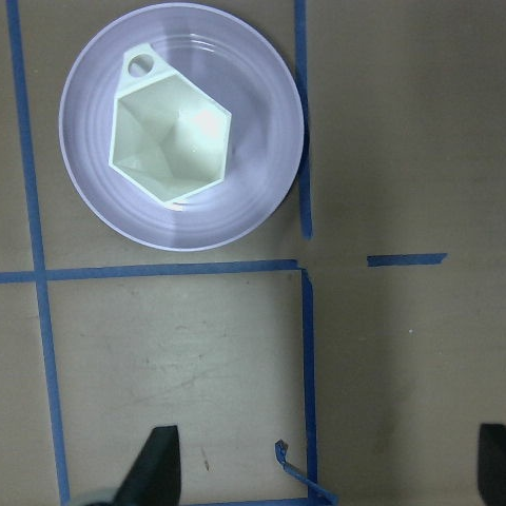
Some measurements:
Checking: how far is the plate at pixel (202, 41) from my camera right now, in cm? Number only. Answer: 40.8
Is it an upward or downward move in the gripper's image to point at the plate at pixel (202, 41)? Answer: up
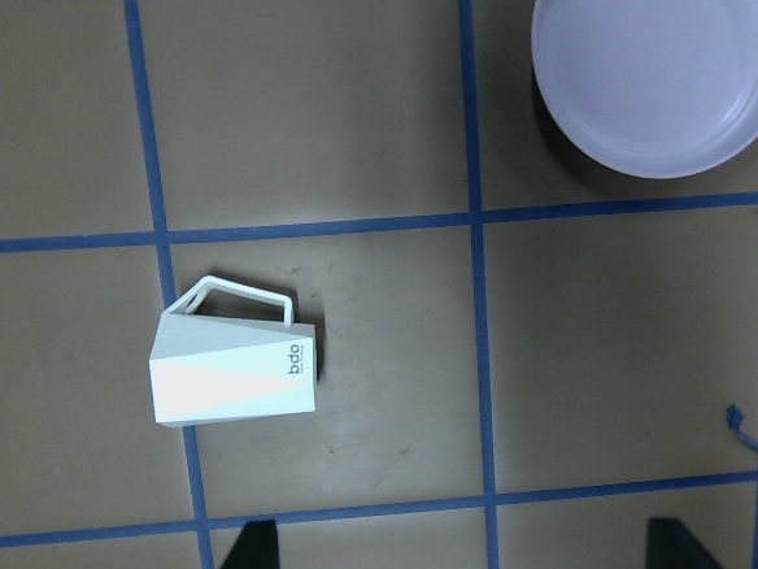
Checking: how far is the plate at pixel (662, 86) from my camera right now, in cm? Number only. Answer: 44.5
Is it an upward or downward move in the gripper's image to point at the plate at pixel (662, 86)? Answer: up
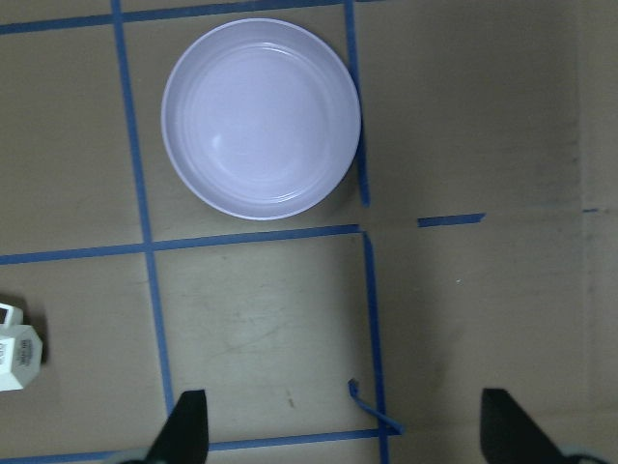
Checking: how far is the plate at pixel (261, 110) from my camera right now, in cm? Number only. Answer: 47.0
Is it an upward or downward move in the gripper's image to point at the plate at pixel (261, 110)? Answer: up
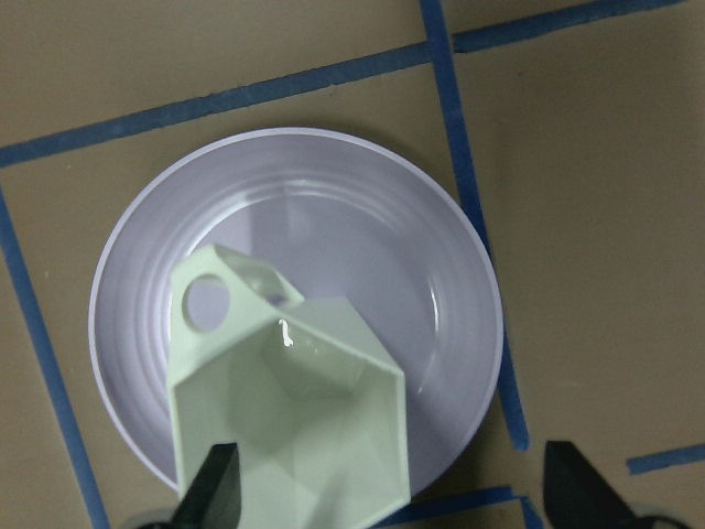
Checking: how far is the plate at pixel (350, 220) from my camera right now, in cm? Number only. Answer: 25.7
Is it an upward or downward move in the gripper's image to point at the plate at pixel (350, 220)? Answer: up
